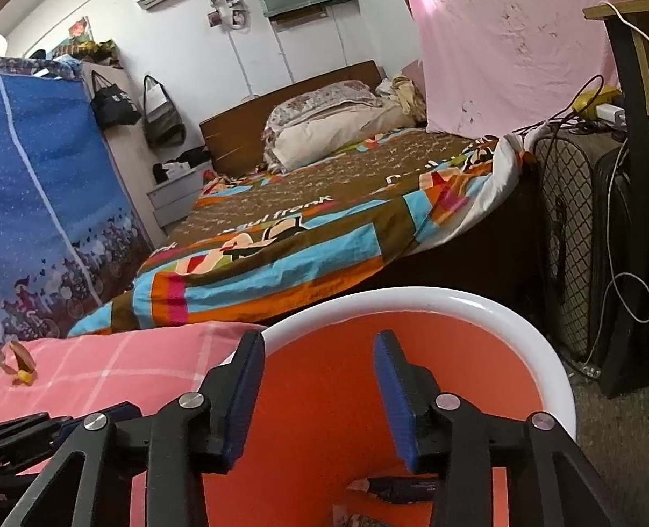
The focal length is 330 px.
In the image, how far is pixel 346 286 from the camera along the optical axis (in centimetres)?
58.6

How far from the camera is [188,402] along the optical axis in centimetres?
7.3

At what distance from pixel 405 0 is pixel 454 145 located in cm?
99.3

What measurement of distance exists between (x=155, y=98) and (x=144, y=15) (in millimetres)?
809

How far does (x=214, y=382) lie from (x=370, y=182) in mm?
994

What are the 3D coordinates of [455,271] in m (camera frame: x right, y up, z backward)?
(0.248, -0.016, -0.595)

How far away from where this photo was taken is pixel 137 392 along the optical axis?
25.3 centimetres

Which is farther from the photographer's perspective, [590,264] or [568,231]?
[568,231]

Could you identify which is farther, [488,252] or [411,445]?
[488,252]

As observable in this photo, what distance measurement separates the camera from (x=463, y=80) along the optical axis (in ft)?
3.821

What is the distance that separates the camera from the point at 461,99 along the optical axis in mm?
1246

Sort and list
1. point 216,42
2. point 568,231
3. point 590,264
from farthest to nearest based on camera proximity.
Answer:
point 216,42 → point 568,231 → point 590,264

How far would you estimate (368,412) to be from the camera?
13.31 inches

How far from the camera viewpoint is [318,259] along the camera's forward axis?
1.962ft

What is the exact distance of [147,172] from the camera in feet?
6.903

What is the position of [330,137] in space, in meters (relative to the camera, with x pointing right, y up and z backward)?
(0.037, 0.724, -1.817)

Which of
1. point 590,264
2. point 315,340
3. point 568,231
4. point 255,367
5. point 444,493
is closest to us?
point 444,493

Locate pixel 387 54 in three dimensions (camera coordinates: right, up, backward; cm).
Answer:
(46.5, 149.7, -200.9)

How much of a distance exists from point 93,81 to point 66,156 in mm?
772

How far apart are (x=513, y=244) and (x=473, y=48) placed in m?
0.929

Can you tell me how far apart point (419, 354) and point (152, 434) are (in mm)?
268

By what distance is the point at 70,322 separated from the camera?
1.004m
